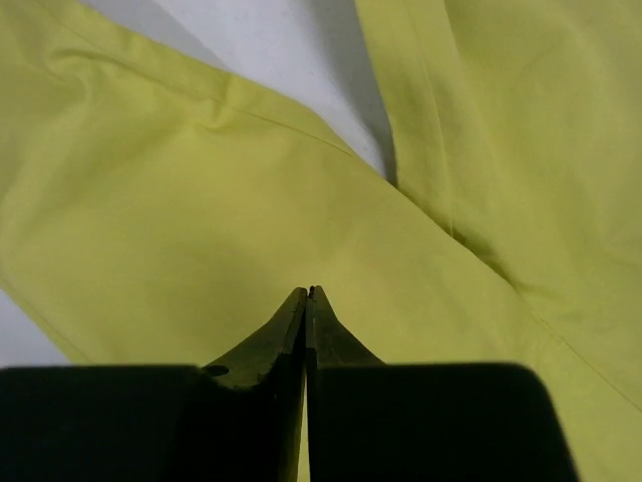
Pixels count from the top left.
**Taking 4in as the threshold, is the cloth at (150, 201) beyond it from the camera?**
yes

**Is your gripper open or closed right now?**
Closed, or very nearly so

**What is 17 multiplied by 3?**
51

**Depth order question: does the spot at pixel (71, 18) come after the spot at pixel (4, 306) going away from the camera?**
no

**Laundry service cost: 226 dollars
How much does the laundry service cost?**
226 dollars

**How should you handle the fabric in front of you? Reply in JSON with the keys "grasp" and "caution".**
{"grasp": "pinch a hem or a raised fold between the fingertips", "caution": "lift slowly so the pointed tips don't snag or tear the fabric"}

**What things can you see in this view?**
I can see yellow fabric with stitched hems, a white surface beneath it, and the dark fingers of my gripper.

